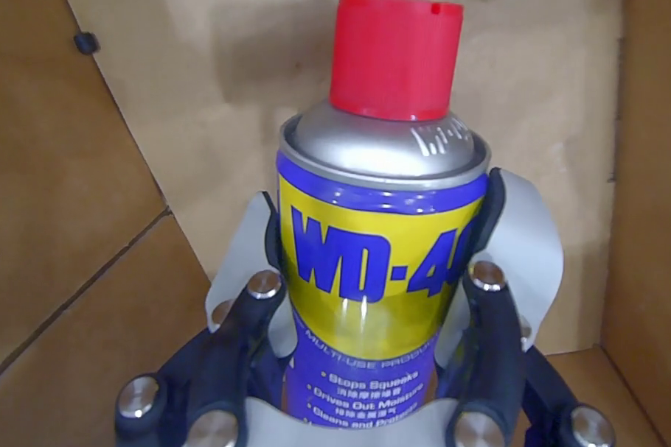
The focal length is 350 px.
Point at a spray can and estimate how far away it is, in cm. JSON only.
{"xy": [382, 175], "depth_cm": 8.3}
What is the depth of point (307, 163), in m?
0.09
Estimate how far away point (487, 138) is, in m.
0.15
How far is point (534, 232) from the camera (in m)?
0.09
